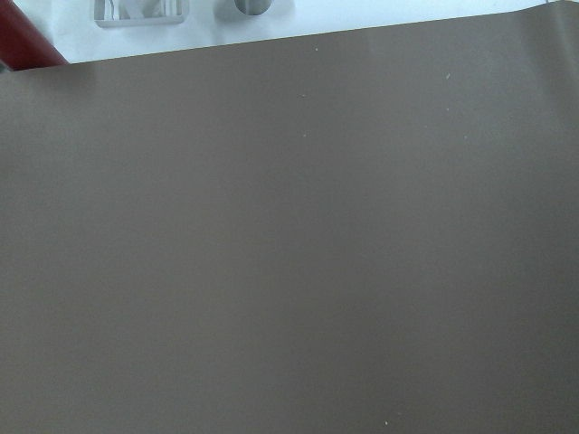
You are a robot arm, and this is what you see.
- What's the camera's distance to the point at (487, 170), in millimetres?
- Roughly 486 mm.
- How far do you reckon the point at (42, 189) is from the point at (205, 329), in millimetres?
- Roughly 244 mm.
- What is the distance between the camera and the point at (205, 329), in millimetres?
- Roughly 447 mm.
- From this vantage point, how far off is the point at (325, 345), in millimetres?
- Roughly 446 mm.
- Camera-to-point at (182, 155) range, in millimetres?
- Roughly 485 mm.
